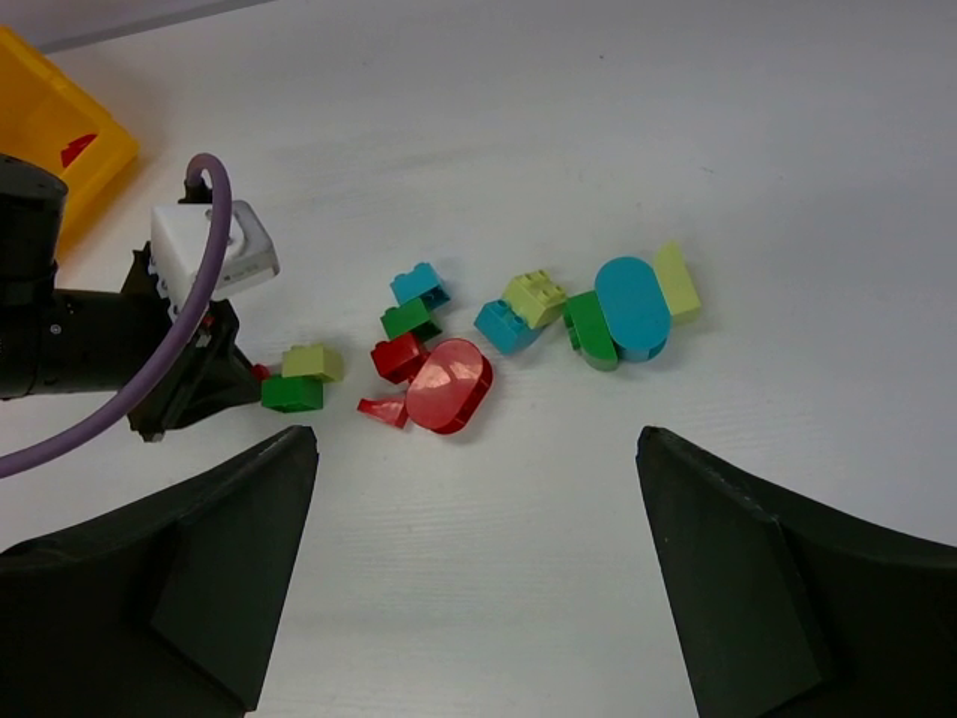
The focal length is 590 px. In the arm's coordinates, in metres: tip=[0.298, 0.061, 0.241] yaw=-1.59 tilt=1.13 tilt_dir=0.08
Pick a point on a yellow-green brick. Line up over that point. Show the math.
Yellow-green brick: pixel (673, 275)
Going straight down, the gripper lands at: (560, 483)
Gap right in the picture ≈ 0.078 m
Gap up in the picture ≈ 0.123 m
Picture right, in the arm's axes = (cos(yaw), sin(yaw)) = (cos(-1.59), sin(-1.59)) = (-0.019, -1.000)
Picture up, in the arm's axes = (-sin(yaw), cos(yaw)) = (1.000, -0.019)
Move = gap right · picture right + gap up · picture up = 0.078 · (-0.019, -1.000) + 0.123 · (1.000, -0.019) = (0.122, -0.080) m
Target = tip + move = (0.298, 0.061) + (0.122, -0.080) = (0.420, -0.019) m
Distance to move = √(0.122² + (-0.080)²) = 0.146 m
Lined up before the move (within 0.02 m)? 0.146 ≥ 0.02, so no
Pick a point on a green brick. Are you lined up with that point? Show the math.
Green brick: pixel (287, 395)
Going straight down, the gripper lands at: (560, 483)
Gap right in the picture ≈ -0.180 m
Gap up in the picture ≈ 0.061 m
Picture right, in the arm's axes = (cos(yaw), sin(yaw)) = (cos(-1.59), sin(-1.59)) = (-0.019, -1.000)
Picture up, in the arm's axes = (-sin(yaw), cos(yaw)) = (1.000, -0.019)
Move = gap right · picture right + gap up · picture up = -0.180 · (-0.019, -1.000) + 0.061 · (1.000, -0.019) = (0.064, 0.179) m
Target = tip + move = (0.298, 0.061) + (0.064, 0.179) = (0.362, 0.240) m
Distance to move = √(0.064² + 0.179²) = 0.190 m
Lined up (within 0.02 m)? 0.190 ≥ 0.02, so no
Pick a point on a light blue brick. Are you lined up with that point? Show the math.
Light blue brick: pixel (500, 325)
Going straight down, the gripper lands at: (560, 483)
Gap right in the picture ≈ -0.031 m
Gap up in the picture ≈ 0.098 m
Picture right, in the arm's axes = (cos(yaw), sin(yaw)) = (cos(-1.59), sin(-1.59)) = (-0.019, -1.000)
Picture up, in the arm's axes = (-sin(yaw), cos(yaw)) = (1.000, -0.019)
Move = gap right · picture right + gap up · picture up = -0.031 · (-0.019, -1.000) + 0.098 · (1.000, -0.019) = (0.099, 0.029) m
Target = tip + move = (0.298, 0.061) + (0.099, 0.029) = (0.397, 0.090) m
Distance to move = √(0.099² + 0.029²) = 0.103 m
Lined up (within 0.02 m)? 0.103 ≥ 0.02, so no
